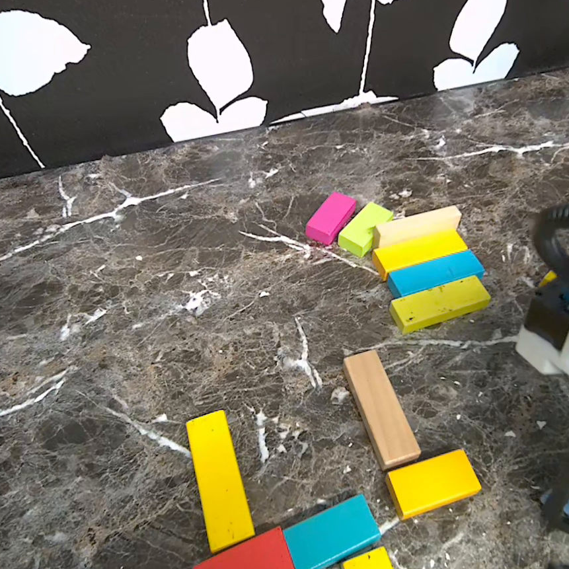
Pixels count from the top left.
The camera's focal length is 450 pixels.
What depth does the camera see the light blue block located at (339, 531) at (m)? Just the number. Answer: 0.292
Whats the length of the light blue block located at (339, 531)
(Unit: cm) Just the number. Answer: 5.8
